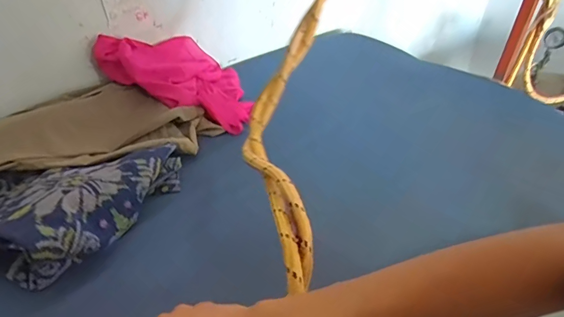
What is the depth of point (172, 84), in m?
0.775
